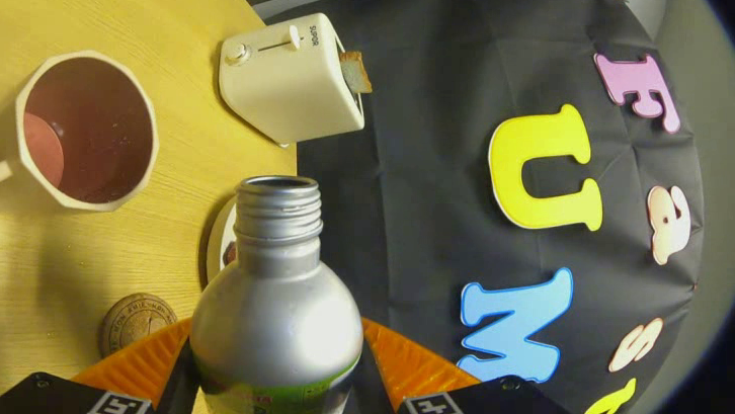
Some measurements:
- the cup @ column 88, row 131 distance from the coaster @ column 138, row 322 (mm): 177
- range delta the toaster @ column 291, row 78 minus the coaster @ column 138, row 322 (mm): 161
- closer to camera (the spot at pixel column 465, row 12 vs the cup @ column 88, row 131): cup @ column 88, row 131
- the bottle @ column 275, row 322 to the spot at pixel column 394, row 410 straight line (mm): 48
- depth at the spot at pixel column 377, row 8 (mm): 796
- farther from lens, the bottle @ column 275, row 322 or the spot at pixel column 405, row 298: spot at pixel column 405, row 298
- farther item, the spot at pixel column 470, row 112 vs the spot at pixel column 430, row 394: spot at pixel column 470, row 112
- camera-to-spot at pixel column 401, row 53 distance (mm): 768
